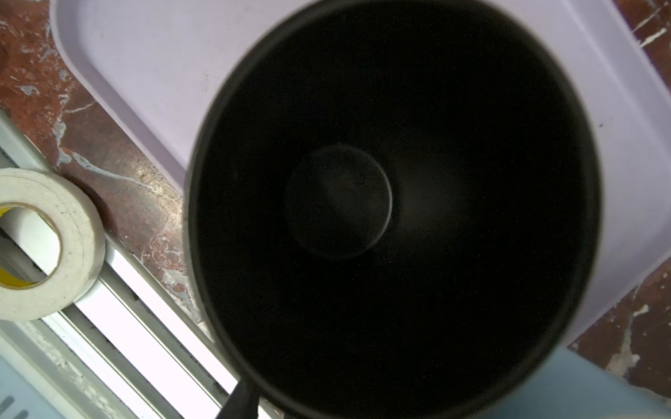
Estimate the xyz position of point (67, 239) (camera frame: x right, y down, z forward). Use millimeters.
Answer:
(-139, 14, 136)

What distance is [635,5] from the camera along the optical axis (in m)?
0.180

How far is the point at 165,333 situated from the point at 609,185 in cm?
26.9

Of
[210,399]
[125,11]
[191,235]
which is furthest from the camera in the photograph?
[210,399]

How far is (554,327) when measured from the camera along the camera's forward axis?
0.224 ft

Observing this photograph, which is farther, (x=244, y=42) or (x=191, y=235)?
(x=244, y=42)

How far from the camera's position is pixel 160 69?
0.145 metres

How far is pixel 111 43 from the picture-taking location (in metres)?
0.141

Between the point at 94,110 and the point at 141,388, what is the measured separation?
15.0cm

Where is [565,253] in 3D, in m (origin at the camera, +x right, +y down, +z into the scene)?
(0.052, 0.010, 0.071)

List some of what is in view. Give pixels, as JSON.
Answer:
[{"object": "black mug", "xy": [392, 211]}]

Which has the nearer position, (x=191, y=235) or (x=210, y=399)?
(x=191, y=235)

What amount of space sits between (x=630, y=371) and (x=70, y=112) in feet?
1.189

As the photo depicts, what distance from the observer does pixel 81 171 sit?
14.5 cm

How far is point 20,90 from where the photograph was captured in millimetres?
139

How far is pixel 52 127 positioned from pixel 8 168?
0.032 metres

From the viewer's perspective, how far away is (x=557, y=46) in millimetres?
173

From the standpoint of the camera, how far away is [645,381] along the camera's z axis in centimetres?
20.1
